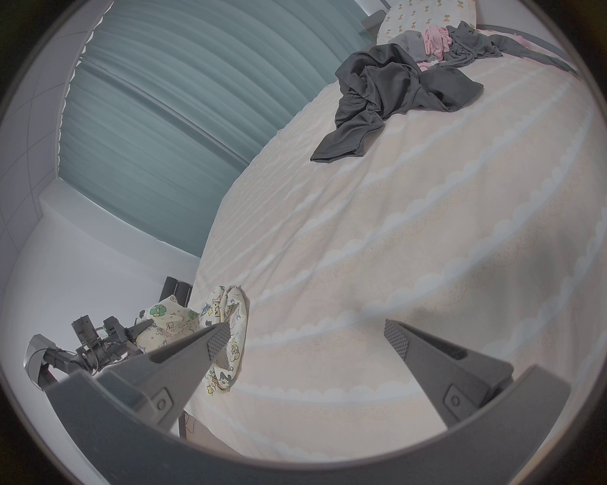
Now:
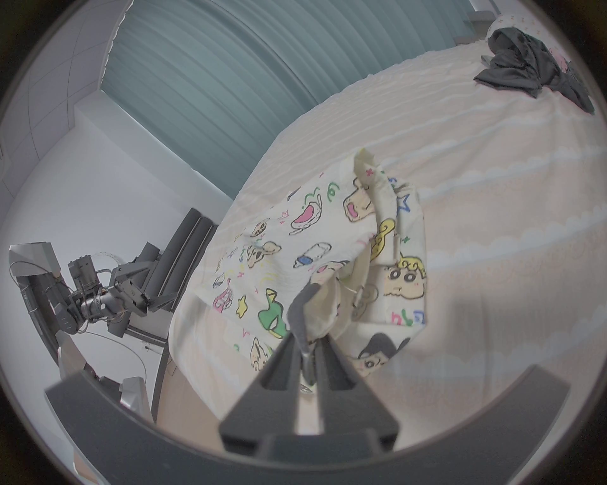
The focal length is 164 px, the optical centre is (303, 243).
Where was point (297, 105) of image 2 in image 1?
[230, 169]
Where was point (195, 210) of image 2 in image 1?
[171, 277]
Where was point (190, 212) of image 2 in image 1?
[167, 280]
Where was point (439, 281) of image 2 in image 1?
[246, 352]
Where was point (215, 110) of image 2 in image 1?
[163, 186]
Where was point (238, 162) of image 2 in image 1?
[197, 226]
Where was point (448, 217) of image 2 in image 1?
[253, 320]
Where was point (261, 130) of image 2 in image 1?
[208, 195]
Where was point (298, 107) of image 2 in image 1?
[232, 170]
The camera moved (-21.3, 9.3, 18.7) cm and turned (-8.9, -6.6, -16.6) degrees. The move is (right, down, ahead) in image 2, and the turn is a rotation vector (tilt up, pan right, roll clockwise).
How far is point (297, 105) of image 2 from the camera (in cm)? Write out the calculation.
In image 1: (230, 169)
Lens distortion: too large to triangulate
Depth ≈ 112.8 cm
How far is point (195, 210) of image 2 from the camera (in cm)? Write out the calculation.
In image 1: (171, 277)
Lens distortion: too large to triangulate
Depth ≈ 178.6 cm
